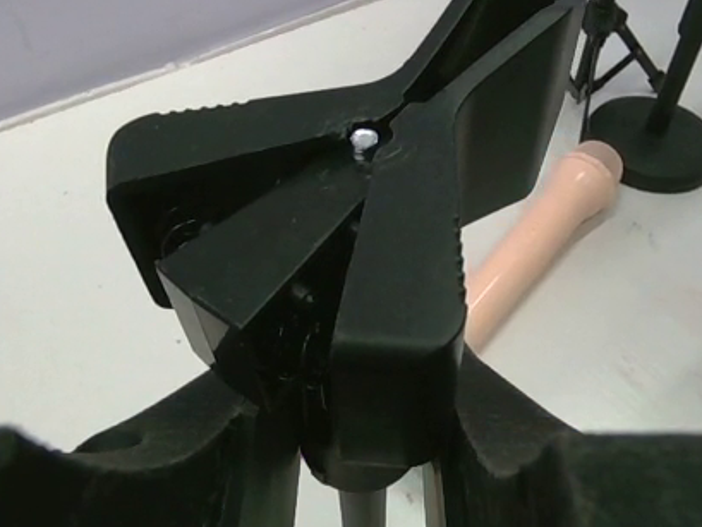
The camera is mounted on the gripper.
<question>Point (x=72, y=30) closer than point (x=496, y=284)?</question>
<answer>Nope.</answer>
<question>Camera-to-point (x=277, y=359) range, in meters?</question>
<answer>0.08</answer>
<question>What depth does the camera see point (x=153, y=64) at, in meters?</question>
<answer>0.63</answer>
<question>Checking: how far is point (x=203, y=517) from my camera right now, in meters?</question>
<answer>0.07</answer>
